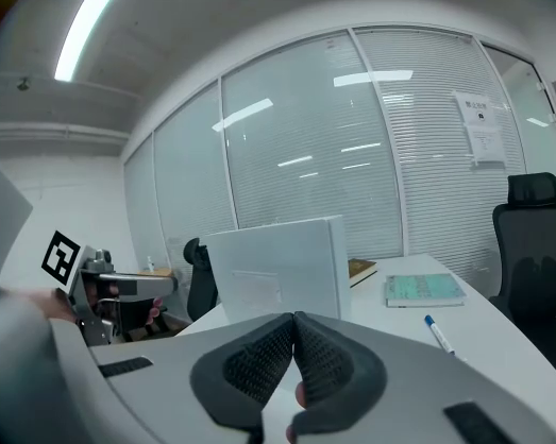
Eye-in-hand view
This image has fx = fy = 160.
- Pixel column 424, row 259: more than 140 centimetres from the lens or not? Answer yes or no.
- No
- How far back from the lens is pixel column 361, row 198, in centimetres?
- Estimated at 86.5 centimetres.
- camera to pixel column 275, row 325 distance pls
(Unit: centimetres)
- Its depth is about 8.7 centimetres.
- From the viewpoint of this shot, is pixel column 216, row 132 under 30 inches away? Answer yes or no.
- No
